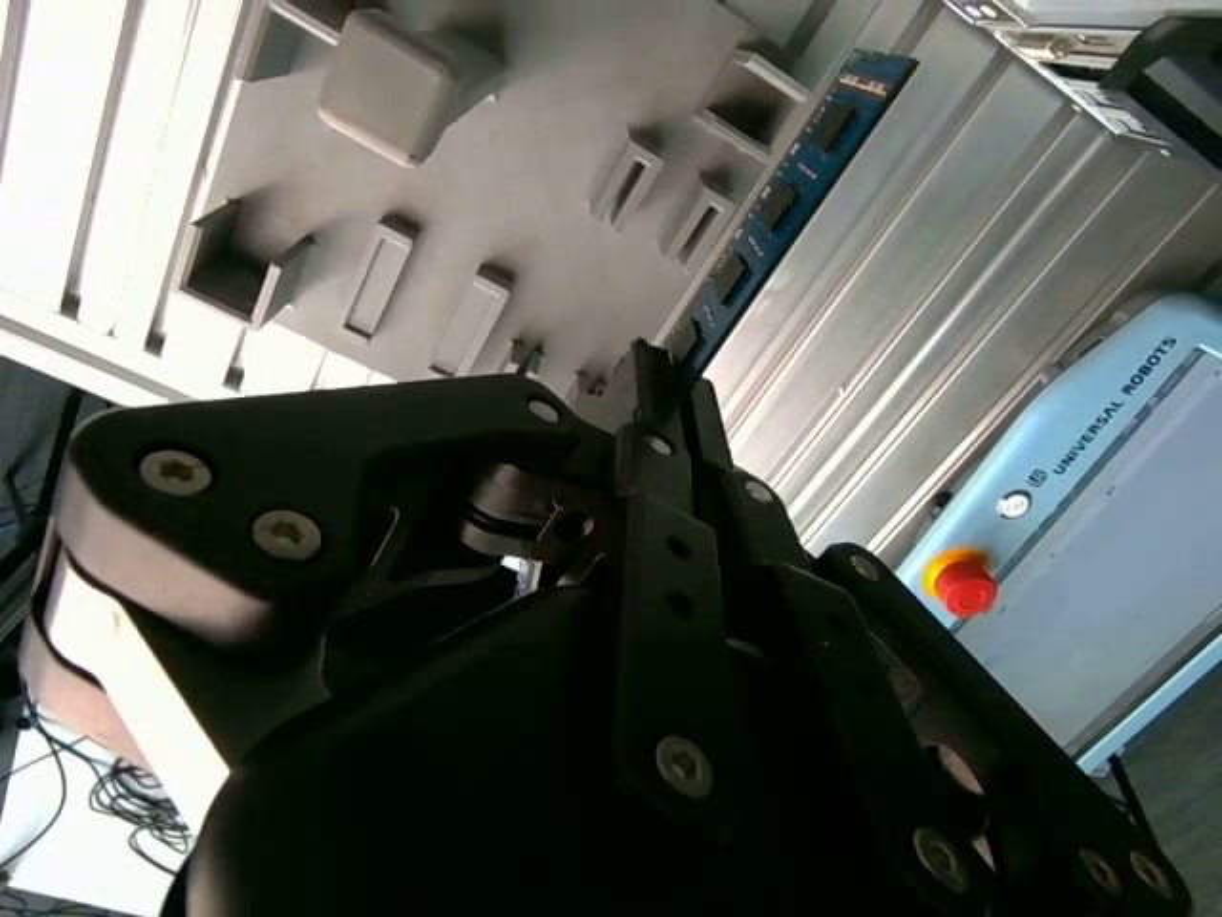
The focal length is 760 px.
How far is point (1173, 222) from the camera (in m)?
0.350
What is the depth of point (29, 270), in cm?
35.2
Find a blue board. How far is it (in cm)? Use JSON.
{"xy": [871, 77], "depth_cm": 13.8}
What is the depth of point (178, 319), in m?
0.367
